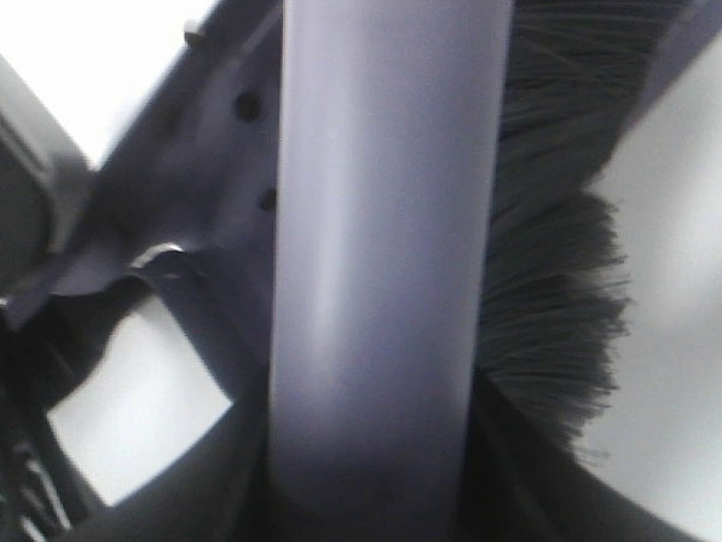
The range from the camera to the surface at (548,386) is 161 mm.
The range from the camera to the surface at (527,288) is 159 mm.
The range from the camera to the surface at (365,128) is 79 mm.
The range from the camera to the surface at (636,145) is 141 mm.
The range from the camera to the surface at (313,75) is 81 mm.
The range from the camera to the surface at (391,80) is 78 mm.
